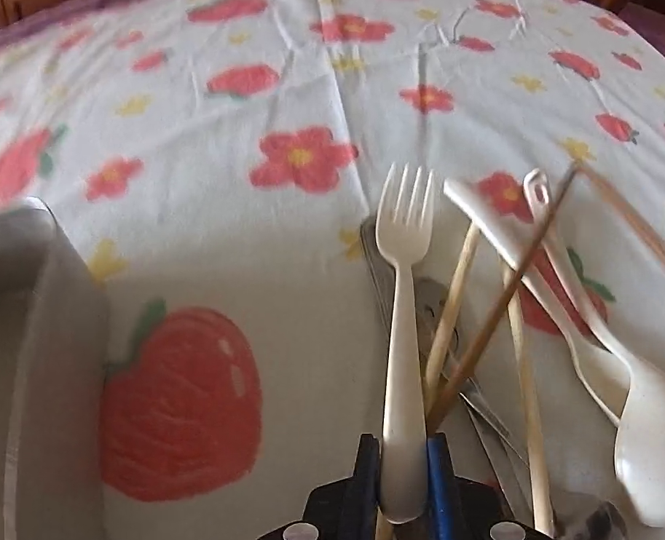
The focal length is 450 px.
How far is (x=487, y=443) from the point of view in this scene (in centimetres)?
14.4

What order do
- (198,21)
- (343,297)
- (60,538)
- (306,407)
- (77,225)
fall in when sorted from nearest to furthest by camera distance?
(60,538), (306,407), (343,297), (77,225), (198,21)

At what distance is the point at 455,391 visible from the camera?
0.155 metres

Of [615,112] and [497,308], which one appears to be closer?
[497,308]

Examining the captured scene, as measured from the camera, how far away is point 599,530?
0.363 feet

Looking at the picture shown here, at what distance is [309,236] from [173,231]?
6.6 centimetres

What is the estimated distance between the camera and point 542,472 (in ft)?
0.419

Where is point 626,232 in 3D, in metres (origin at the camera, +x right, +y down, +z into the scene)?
(0.158, -0.026, 0.207)

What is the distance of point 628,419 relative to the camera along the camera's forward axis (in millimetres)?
131

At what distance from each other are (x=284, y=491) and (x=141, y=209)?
15.5 centimetres

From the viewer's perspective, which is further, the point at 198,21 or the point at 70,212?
the point at 198,21

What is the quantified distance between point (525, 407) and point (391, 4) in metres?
0.388

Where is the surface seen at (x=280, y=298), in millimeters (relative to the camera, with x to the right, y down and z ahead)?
(-21, 11, 182)

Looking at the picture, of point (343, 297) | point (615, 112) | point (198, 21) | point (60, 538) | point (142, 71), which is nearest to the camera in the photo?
point (60, 538)

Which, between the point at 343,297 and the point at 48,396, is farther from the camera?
the point at 343,297

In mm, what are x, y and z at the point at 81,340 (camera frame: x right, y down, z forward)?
(-94, 22, 147)

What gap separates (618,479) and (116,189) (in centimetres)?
27.5

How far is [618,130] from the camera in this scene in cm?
26.8

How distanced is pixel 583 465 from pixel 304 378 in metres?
0.111

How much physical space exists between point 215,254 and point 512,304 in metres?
0.131

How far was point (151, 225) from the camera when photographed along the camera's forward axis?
0.209m

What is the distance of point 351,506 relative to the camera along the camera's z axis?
8.4 cm

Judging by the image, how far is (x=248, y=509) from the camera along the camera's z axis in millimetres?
133
